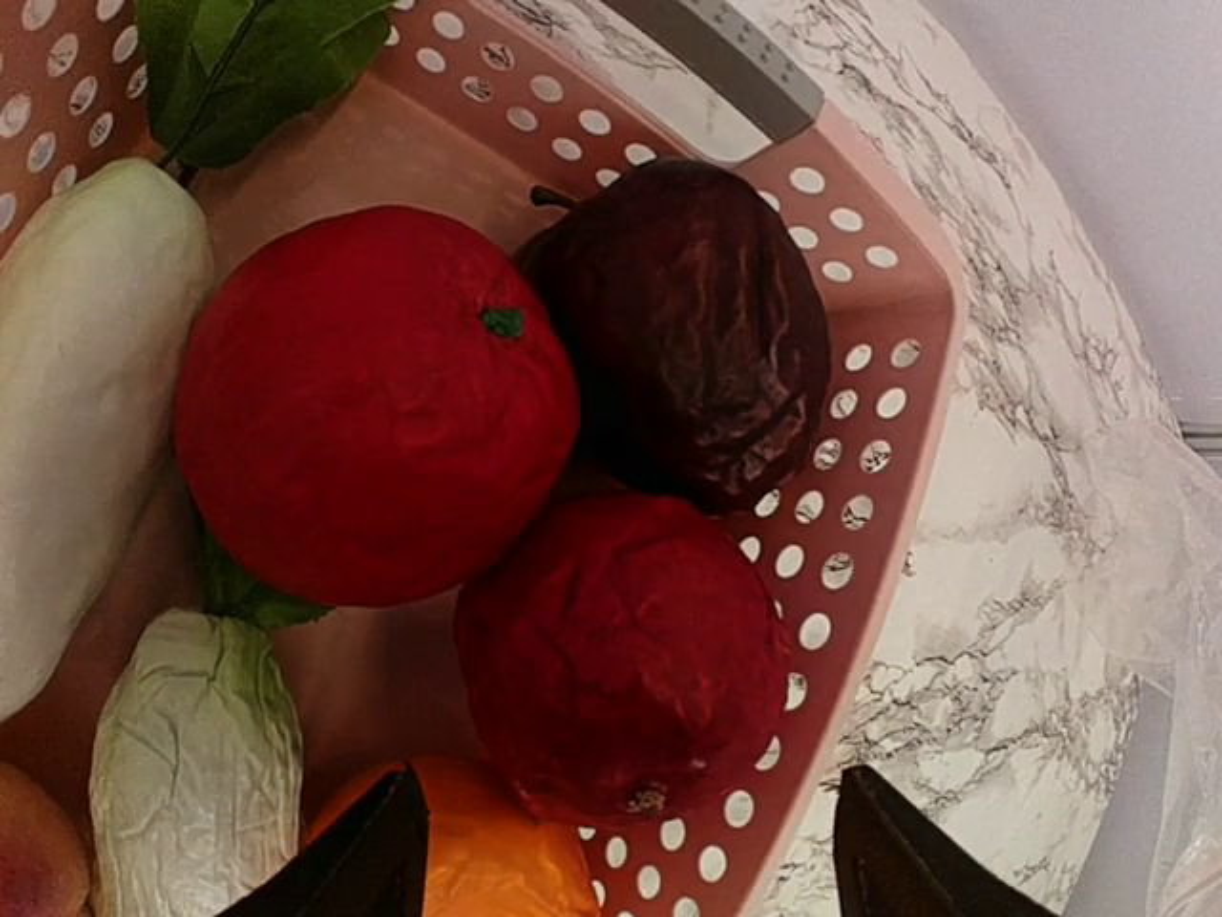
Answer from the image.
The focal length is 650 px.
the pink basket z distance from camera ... 15.4 cm
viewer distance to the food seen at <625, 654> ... 10.4 cm
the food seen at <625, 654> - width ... 6.2 cm
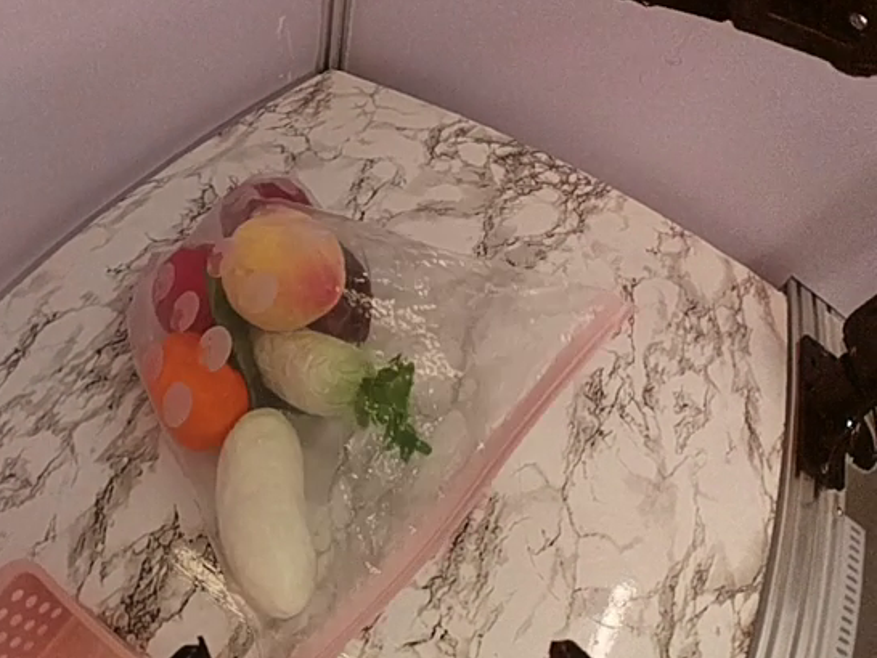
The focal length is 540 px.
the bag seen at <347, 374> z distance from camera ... 32.4 cm
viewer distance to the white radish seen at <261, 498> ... 28.5 cm
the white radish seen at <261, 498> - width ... 4.8 cm
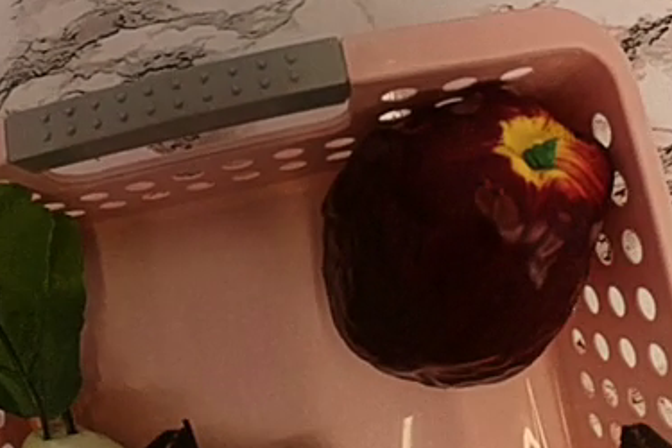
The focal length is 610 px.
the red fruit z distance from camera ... 12.3 cm
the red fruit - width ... 6.5 cm
